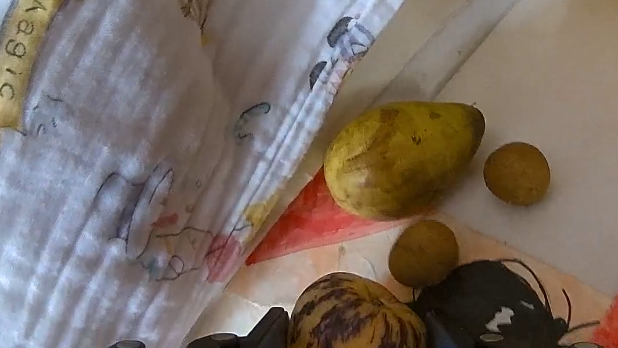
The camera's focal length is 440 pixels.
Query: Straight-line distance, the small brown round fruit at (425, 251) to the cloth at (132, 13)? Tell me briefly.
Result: approx 13.7 cm
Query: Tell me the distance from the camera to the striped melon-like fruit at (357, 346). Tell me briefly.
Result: Estimated at 11.6 cm.
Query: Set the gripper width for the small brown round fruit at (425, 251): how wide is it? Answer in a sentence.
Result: It's about 3.0 cm across.
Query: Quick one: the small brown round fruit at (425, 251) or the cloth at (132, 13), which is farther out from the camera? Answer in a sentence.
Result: The small brown round fruit lies farther out.
